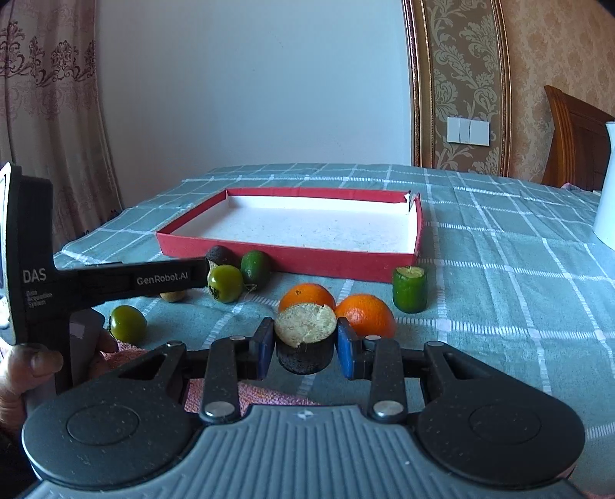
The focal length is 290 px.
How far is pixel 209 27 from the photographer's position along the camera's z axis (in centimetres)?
77.8

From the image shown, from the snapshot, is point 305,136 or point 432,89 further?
point 305,136

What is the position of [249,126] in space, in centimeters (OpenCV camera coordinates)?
(-20.1, -47.4, 96.4)

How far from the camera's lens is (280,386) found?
7.21 inches

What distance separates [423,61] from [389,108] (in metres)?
0.21

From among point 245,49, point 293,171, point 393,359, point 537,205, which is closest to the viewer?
point 393,359

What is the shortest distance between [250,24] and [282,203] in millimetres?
821

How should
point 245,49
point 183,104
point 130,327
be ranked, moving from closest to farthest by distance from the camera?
1. point 130,327
2. point 245,49
3. point 183,104

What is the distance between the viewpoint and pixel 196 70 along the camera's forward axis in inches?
34.08

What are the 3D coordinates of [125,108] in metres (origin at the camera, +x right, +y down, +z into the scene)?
(-0.758, -0.627, 0.920)

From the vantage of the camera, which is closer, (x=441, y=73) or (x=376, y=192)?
(x=376, y=192)

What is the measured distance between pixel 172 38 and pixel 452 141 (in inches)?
44.36

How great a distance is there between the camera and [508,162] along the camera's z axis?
2.786 ft

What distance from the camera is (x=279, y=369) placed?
196mm

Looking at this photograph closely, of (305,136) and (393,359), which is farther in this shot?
(305,136)

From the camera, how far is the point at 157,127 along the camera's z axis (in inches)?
38.26

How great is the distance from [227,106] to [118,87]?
53.8cm

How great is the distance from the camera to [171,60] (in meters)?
0.84

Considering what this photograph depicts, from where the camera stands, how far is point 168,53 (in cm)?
82.4

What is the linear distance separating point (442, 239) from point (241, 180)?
1.684 ft

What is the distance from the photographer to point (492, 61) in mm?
680

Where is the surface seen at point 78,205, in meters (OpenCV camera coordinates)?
(-0.912, -0.206, 0.886)

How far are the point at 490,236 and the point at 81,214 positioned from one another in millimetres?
1306
